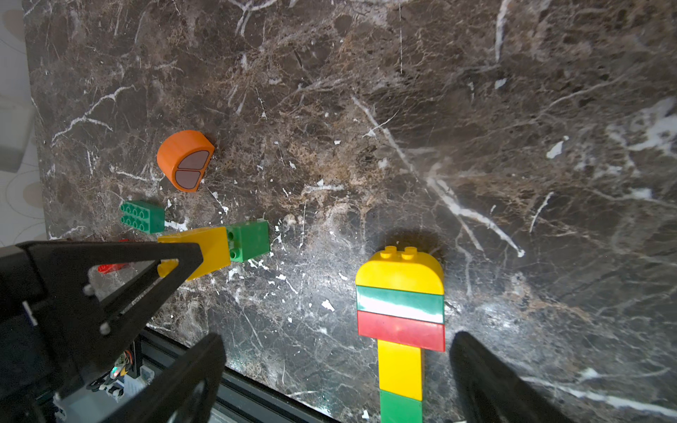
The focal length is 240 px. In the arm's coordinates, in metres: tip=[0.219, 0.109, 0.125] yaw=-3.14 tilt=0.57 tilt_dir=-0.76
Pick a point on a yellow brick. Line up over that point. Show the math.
Yellow brick: at (400, 359)
Where the gripper would land: (388, 275)
Offset right in the picture ≈ 0.010 m
Offset up in the picture ≈ -0.059 m
Picture right, in the arm's axes = (cos(yaw), sin(yaw)) = (cos(-3.14), sin(-3.14)) = (-1.000, -0.002)
Picture up, in the arm's axes = (-sin(yaw), cos(yaw)) = (0.002, -1.000)
Move = offset right * picture right + offset up * picture up = 0.010 * (-1.000, -0.002) + (-0.059) * (0.002, -1.000) = (-0.010, 0.059) m
New position = tip + move = (0.219, 0.109) + (-0.010, 0.059) = (0.209, 0.168) m
Length of the move = sqrt((-0.010)^2 + 0.059^2) = 0.060 m
Lined up before moving (within 0.02 m)? 0.060 >= 0.02, so no
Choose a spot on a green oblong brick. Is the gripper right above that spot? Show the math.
Green oblong brick: at (417, 306)
Where the gripper would land: (388, 275)
Offset right in the picture ≈ 0.020 m
Offset up in the picture ≈ -0.018 m
Picture right, in the arm's axes = (cos(yaw), sin(yaw)) = (cos(-3.14), sin(-3.14)) = (-1.000, -0.002)
Picture up, in the arm's axes = (-sin(yaw), cos(yaw)) = (0.002, -1.000)
Move = offset right * picture right + offset up * picture up = 0.020 * (-1.000, -0.002) + (-0.018) * (0.002, -1.000) = (-0.020, 0.018) m
New position = tip + move = (0.219, 0.109) + (-0.020, 0.018) = (0.199, 0.127) m
Length of the move = sqrt((-0.020)^2 + 0.018^2) = 0.027 m
Lined up (within 0.02 m)? 0.027 >= 0.02, so no
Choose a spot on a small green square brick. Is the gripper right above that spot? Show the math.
Small green square brick: at (400, 409)
Where the gripper would land: (388, 275)
Offset right in the picture ≈ 0.011 m
Offset up in the picture ≈ -0.097 m
Picture right, in the arm's axes = (cos(yaw), sin(yaw)) = (cos(-3.14), sin(-3.14)) = (-1.000, -0.002)
Picture up, in the arm's axes = (-sin(yaw), cos(yaw)) = (0.002, -1.000)
Move = offset right * picture right + offset up * picture up = 0.011 * (-1.000, -0.002) + (-0.097) * (0.002, -1.000) = (-0.011, 0.097) m
New position = tip + move = (0.219, 0.109) + (-0.011, 0.097) = (0.208, 0.206) m
Length of the move = sqrt((-0.011)^2 + 0.097^2) = 0.098 m
Lined up (within 0.02 m)? 0.098 >= 0.02, so no
